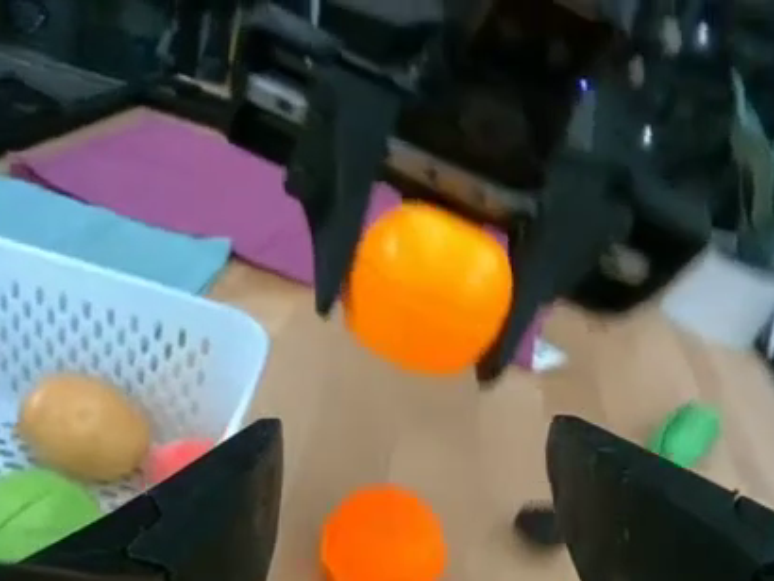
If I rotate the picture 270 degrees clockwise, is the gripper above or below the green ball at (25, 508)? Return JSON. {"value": "above"}
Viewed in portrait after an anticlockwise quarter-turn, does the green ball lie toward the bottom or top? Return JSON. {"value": "bottom"}
